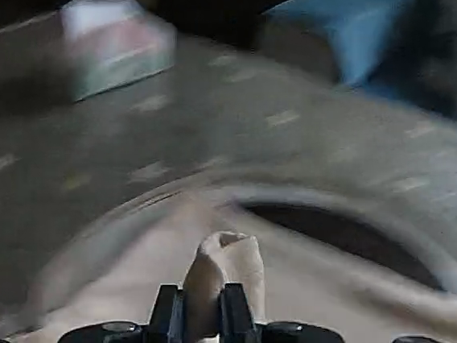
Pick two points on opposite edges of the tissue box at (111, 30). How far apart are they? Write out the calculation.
Real size ≈ 10.1 cm
Opposite edges: (101, 0), (129, 83)
Apparent size = sqrt((129 - 101)^2 + (83 - 0)^2) = 88 px
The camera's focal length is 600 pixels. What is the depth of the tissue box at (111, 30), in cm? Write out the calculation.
Depth = focal length * real size / apparent size = 600 * 10.1 / 88 = 68.9 cm
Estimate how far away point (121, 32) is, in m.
0.643
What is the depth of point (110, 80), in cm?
63.8
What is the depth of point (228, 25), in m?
2.585
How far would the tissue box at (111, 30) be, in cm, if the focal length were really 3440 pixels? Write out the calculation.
Depth = focal length * real size / apparent size = 3440 * 10.1 / 88 = 394.8 cm
